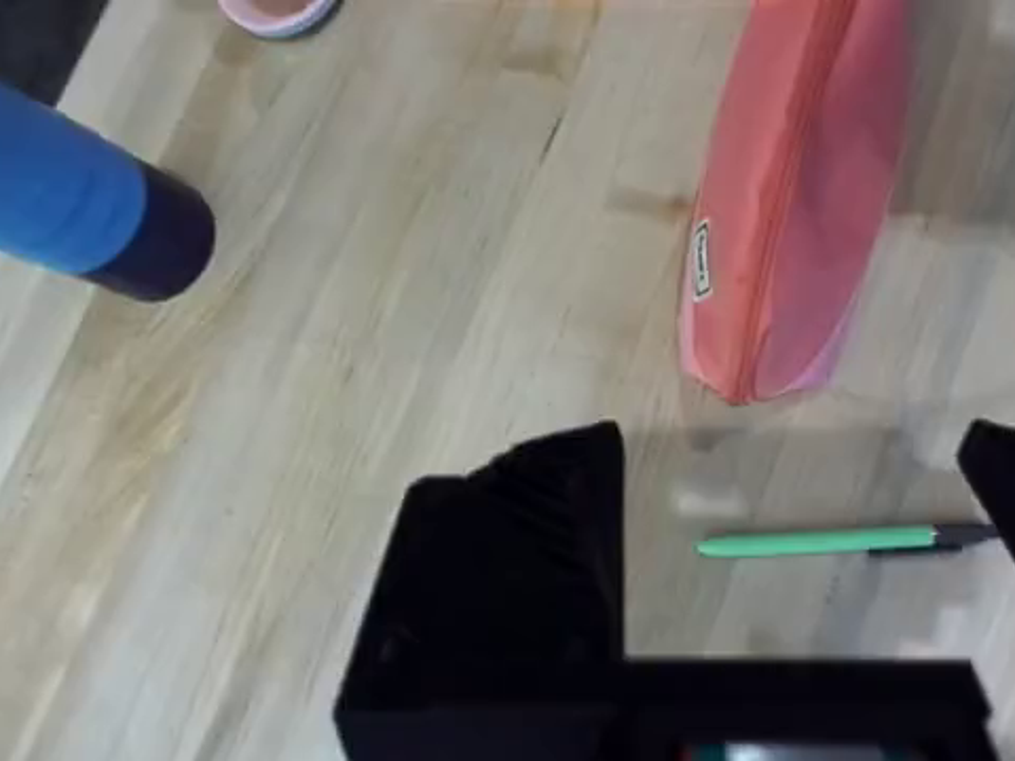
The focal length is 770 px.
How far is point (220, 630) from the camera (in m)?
0.421
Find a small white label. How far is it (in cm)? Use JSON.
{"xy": [700, 231], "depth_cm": 37.4}
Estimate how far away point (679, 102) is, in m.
0.434
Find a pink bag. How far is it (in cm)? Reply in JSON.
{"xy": [808, 130], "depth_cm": 33.3}
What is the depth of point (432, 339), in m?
0.432
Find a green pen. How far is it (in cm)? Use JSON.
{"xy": [942, 537], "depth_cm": 37.3}
